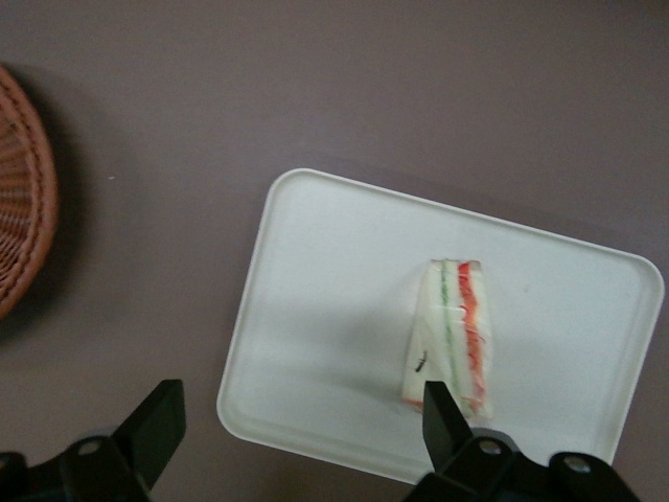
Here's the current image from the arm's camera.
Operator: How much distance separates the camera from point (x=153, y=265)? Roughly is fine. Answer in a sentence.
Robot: The depth of point (x=153, y=265) is 39 cm.
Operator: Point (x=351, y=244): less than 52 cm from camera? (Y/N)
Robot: Y
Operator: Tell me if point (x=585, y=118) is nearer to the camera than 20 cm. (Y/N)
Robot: N
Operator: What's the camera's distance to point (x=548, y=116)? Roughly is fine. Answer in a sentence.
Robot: The estimated depth of point (x=548, y=116) from the camera is 37 cm.
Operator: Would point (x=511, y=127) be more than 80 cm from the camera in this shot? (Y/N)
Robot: N
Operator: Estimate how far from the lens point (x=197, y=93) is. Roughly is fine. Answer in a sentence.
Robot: In camera coordinates, point (x=197, y=93) has a depth of 38 cm.
